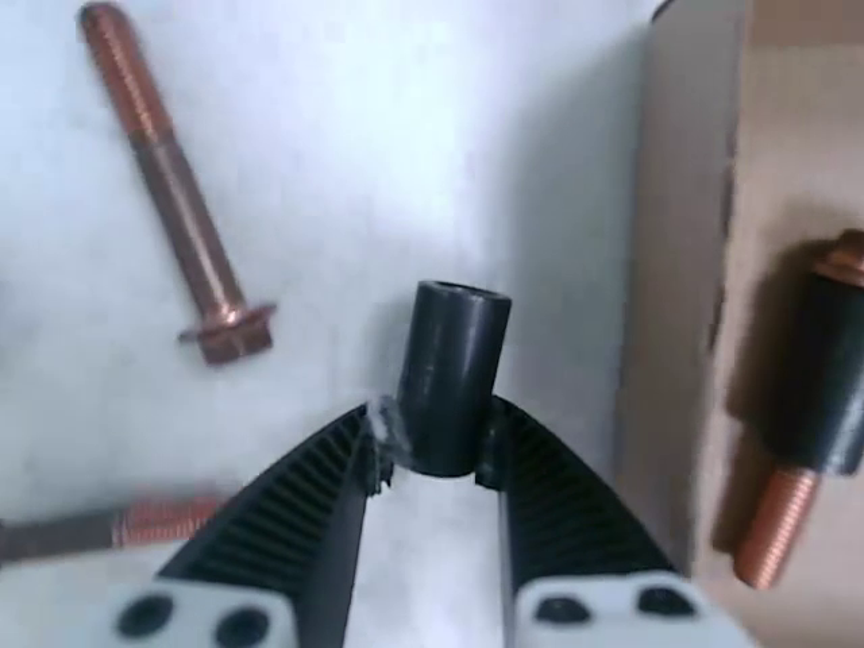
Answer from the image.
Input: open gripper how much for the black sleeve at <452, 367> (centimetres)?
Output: 1.8 cm
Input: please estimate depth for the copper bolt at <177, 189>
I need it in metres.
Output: 0.122 m
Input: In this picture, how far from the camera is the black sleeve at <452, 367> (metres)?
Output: 0.114 m
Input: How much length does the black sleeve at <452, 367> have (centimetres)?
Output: 3.7 cm
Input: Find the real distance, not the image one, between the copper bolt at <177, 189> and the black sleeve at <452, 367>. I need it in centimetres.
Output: 6.5 cm
